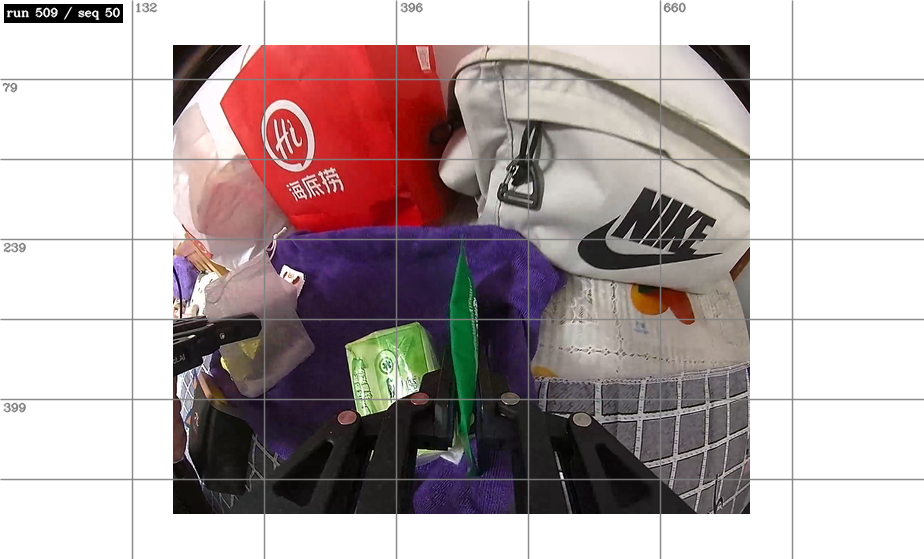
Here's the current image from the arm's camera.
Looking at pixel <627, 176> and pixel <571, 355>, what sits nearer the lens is pixel <627, 176>.
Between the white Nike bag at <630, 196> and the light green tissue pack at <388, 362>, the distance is 0.180 m.
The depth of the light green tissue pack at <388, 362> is 0.119 m.
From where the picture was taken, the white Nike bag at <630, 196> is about 0.114 m away.
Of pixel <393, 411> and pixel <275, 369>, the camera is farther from pixel <275, 369>.
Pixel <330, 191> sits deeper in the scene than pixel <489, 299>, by 0.042 m.
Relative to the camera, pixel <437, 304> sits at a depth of 0.185 m.
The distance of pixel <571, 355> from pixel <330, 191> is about 0.260 m.
